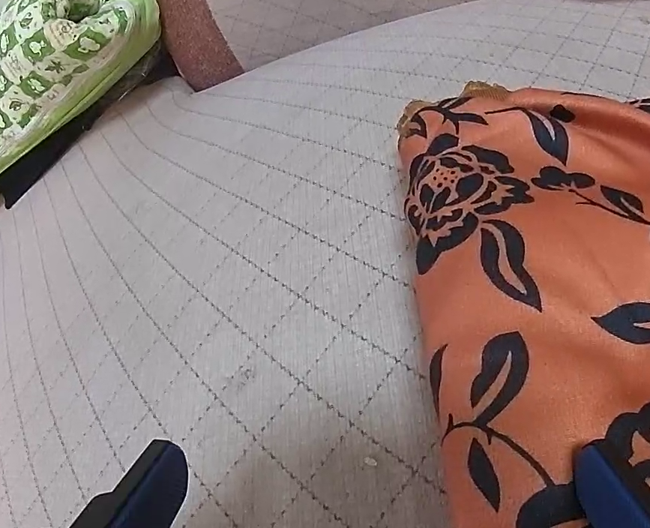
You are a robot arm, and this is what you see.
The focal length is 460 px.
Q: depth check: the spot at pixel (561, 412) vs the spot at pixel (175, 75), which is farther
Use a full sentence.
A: Between the spot at pixel (561, 412) and the spot at pixel (175, 75), the object deeper in the scene is the spot at pixel (175, 75).
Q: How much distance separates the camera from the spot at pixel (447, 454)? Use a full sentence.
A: Judging by eye, the spot at pixel (447, 454) is 120 mm from the camera.
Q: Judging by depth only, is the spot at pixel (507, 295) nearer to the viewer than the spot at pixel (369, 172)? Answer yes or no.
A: Yes
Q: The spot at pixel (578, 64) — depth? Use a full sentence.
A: Seen from the camera, the spot at pixel (578, 64) lies at a depth of 282 mm.
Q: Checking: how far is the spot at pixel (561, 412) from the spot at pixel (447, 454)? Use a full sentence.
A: The distance separating the spot at pixel (561, 412) and the spot at pixel (447, 454) is roughly 35 mm.
